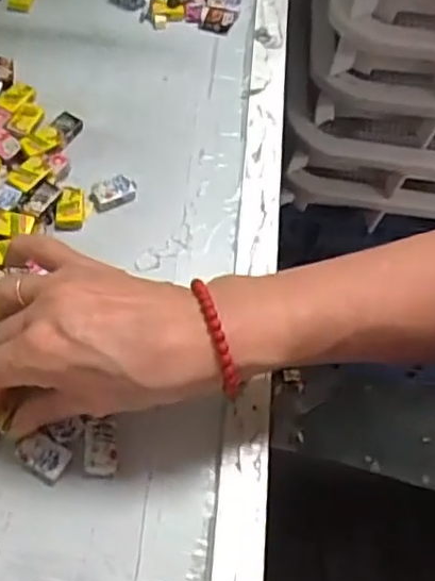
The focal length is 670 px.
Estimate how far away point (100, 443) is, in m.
0.34
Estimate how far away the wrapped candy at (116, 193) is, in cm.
42.6
